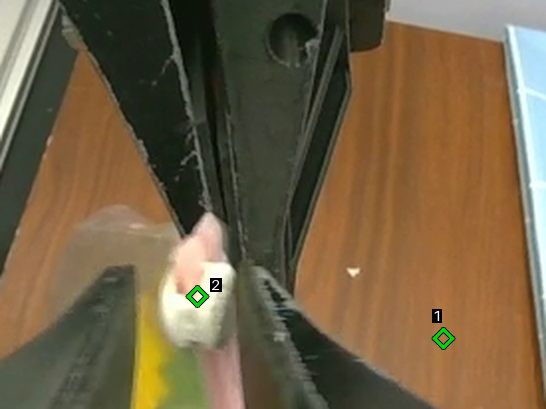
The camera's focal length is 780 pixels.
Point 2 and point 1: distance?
0.38 m
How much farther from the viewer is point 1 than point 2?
0.35 m
